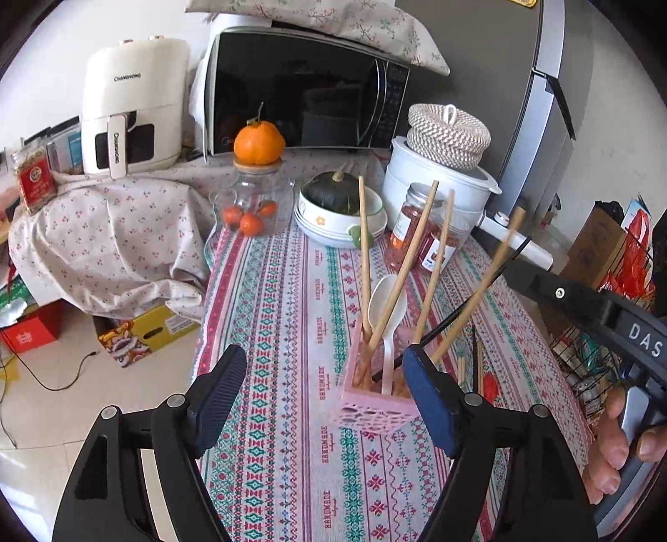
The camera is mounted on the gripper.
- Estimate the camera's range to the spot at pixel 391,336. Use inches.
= 8.3
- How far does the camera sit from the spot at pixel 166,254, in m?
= 0.476
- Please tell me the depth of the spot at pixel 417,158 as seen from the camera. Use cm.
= 38.9
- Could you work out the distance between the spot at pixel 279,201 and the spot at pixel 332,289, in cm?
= 21.9
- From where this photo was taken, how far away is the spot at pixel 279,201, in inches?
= 18.8
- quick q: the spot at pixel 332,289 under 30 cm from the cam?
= no
